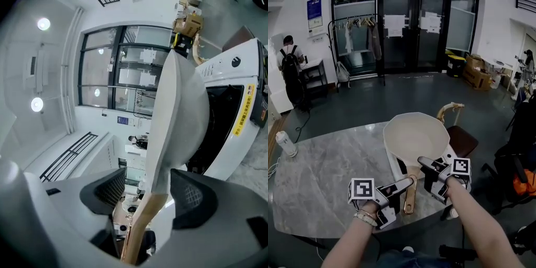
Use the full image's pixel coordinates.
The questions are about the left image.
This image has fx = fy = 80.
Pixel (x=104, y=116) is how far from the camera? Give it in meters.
2.974
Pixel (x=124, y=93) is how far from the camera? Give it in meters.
2.717
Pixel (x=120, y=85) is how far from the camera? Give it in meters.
2.564
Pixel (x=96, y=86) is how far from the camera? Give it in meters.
2.813
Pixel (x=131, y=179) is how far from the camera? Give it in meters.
5.195
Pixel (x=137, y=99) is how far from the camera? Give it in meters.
2.377
